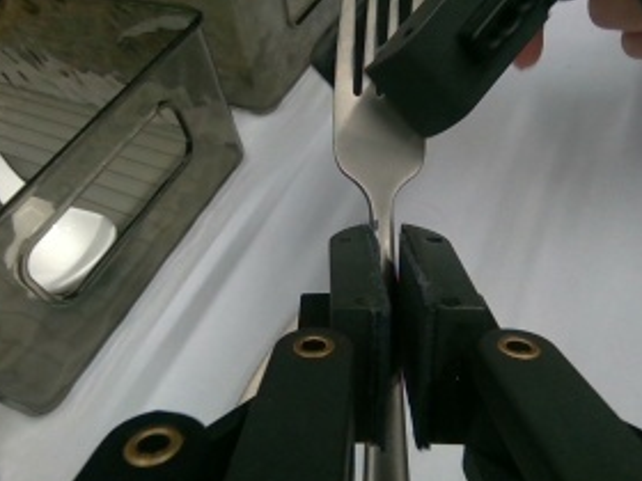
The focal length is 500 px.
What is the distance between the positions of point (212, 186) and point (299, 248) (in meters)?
0.054

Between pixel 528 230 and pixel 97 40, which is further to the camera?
pixel 97 40

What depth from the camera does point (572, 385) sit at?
6.1cm

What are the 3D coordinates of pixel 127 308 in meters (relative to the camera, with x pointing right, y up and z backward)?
(-0.079, -0.028, -0.206)

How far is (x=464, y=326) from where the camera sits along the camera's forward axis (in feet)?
0.249

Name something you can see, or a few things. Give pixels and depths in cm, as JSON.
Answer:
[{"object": "metal fork", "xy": [379, 152], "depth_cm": 11.6}]

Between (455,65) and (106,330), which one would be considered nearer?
(455,65)

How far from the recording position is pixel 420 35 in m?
0.083

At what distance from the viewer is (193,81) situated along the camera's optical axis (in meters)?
0.201

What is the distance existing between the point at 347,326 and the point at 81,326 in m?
0.144

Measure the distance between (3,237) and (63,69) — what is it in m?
0.174

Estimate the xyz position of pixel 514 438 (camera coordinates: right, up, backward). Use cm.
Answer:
(2.3, -2.3, -5.8)

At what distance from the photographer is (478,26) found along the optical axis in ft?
0.279

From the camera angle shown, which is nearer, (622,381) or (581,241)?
(622,381)

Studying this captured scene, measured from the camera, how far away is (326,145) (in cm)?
25.2

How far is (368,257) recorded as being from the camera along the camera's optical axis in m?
0.096

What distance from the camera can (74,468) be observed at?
0.175 m

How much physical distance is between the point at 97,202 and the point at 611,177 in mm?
241
